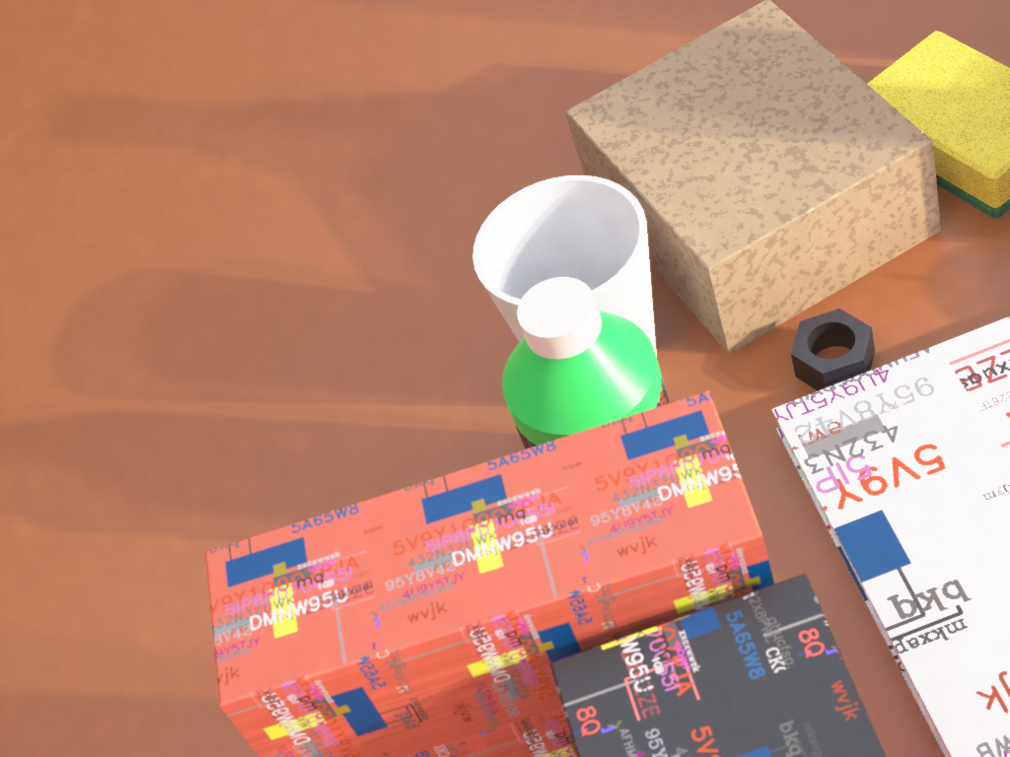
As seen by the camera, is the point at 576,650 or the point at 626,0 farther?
the point at 626,0

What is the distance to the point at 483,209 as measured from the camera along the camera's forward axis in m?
0.886

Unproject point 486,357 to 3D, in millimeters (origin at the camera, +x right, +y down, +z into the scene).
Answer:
(-9, -10, 823)

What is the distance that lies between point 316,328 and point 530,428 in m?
0.221

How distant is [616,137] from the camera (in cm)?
80.7

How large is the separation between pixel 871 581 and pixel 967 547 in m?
0.040

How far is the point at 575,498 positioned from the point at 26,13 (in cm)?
74.2

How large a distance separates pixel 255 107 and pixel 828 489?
438 millimetres

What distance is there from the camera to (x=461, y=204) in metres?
0.893

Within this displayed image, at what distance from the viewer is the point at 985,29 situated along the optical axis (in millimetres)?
876

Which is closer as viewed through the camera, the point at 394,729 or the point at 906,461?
the point at 394,729

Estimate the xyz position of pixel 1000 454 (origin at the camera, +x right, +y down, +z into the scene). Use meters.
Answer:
(0.201, 0.031, 0.699)

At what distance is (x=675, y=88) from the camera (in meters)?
0.818

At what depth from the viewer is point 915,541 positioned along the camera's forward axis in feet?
2.245

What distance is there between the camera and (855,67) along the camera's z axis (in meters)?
0.882

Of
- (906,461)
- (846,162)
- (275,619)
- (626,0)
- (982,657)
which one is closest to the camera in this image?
(275,619)

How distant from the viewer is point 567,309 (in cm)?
65.2
